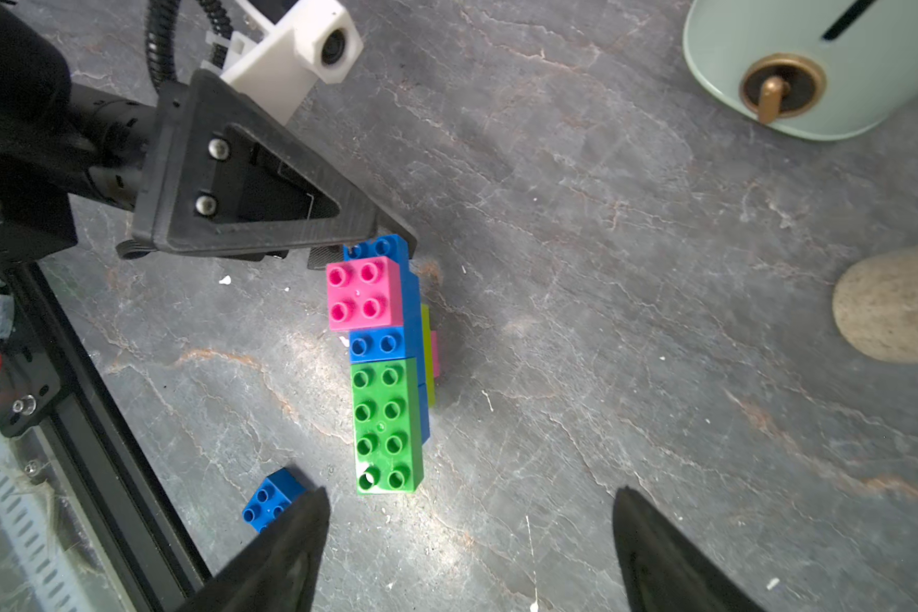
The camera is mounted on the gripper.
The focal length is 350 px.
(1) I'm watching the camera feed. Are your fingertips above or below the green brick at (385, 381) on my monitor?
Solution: below
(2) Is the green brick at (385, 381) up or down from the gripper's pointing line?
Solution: down
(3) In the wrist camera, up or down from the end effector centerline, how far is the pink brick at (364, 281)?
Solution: up by 0.024 m
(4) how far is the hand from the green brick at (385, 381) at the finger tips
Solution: 0.099 m
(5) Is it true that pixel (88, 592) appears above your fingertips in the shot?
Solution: no
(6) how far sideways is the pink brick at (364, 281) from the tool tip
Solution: left by 0.052 m
